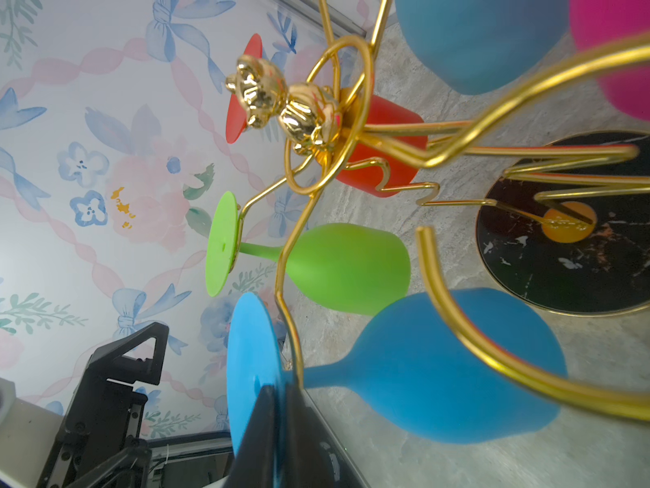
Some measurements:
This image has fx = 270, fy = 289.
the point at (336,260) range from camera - 227 millimeters
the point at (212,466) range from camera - 685 millimeters
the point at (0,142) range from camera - 346 millimeters
